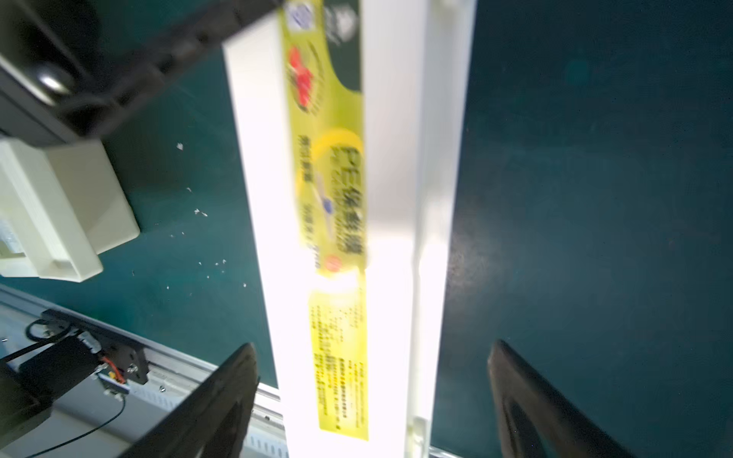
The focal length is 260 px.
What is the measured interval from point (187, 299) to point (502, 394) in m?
0.335

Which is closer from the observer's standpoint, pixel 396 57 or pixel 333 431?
pixel 396 57

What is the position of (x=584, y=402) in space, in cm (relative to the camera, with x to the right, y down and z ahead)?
(17.3, 13.6, 20.3)

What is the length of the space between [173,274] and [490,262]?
330mm

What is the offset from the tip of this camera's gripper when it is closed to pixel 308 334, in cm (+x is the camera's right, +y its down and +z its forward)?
(-3.2, 0.8, 4.4)

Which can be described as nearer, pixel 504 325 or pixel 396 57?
pixel 396 57

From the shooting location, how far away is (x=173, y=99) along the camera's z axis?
0.224 metres

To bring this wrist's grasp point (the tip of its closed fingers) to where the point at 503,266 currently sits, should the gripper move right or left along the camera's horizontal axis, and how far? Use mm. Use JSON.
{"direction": "right", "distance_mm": 101}

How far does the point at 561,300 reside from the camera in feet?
0.608

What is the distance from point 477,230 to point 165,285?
346 mm

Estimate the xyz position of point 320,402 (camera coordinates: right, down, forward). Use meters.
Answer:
(-0.027, 0.100, 0.150)

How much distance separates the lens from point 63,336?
0.375 meters

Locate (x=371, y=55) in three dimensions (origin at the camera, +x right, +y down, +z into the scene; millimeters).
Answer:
(2, -57, 96)

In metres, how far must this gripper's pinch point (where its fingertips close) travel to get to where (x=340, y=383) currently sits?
0.061

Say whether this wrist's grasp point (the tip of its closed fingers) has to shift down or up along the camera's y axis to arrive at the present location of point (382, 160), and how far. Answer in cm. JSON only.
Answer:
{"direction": "up", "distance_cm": 7.3}

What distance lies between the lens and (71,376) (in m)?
0.352

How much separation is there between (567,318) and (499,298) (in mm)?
47

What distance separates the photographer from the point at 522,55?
150 millimetres

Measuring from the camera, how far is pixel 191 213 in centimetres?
25.8

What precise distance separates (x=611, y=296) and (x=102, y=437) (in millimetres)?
863

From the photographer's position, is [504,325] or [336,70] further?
[504,325]

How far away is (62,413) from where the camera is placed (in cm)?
54.0

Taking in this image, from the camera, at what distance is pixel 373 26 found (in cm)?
9.3

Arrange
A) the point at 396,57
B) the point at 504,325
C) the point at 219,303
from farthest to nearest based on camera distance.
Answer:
the point at 219,303
the point at 504,325
the point at 396,57

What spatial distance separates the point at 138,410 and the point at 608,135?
0.703m

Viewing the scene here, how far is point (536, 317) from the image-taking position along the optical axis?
7.63 inches

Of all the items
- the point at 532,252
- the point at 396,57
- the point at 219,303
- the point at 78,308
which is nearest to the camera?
the point at 396,57
